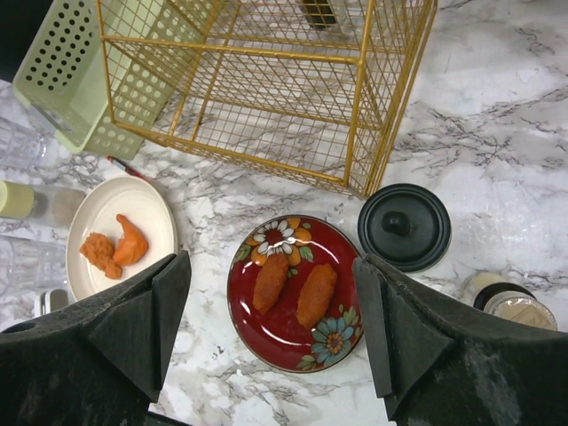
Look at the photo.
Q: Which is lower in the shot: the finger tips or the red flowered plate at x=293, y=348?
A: The red flowered plate at x=293, y=348 is lower in the shot.
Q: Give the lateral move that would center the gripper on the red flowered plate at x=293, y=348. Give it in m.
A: Should be 0.013 m right.
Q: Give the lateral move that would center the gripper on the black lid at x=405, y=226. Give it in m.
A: Should be 0.076 m right.
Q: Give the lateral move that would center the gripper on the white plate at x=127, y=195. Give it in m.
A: Should be 0.217 m left.
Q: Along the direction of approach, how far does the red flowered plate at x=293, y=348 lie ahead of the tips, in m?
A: Something like 0.045 m.
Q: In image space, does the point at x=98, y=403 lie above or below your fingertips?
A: In the photo, the point at x=98, y=403 is below the fingertips.
